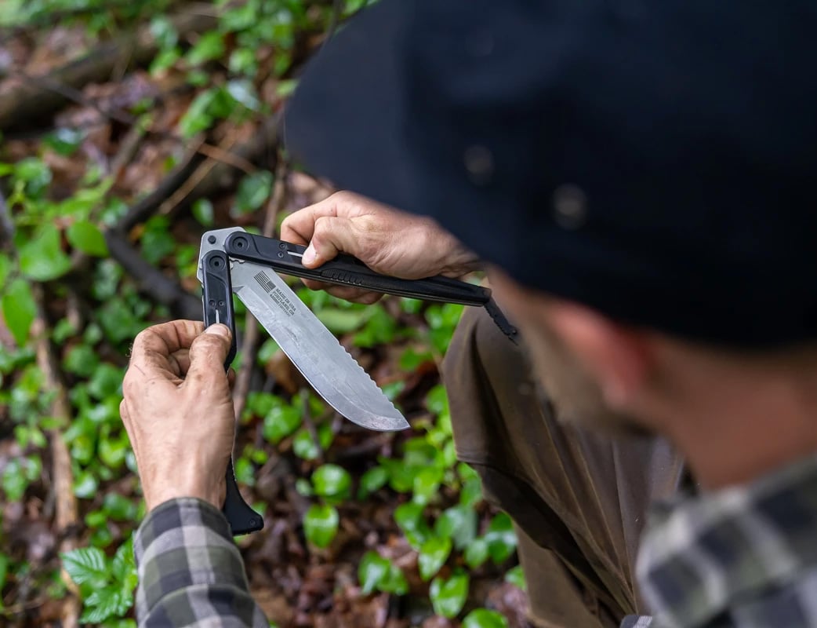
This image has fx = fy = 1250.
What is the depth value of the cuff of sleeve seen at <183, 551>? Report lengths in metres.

1.018 metres

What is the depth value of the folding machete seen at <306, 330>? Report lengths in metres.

1.265 metres

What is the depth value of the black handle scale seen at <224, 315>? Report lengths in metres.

1.213 metres

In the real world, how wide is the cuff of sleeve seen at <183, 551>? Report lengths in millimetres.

81 millimetres

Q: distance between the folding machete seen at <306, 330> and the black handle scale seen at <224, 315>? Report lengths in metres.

0.093 metres

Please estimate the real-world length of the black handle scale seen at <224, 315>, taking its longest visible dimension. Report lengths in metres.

0.274 metres

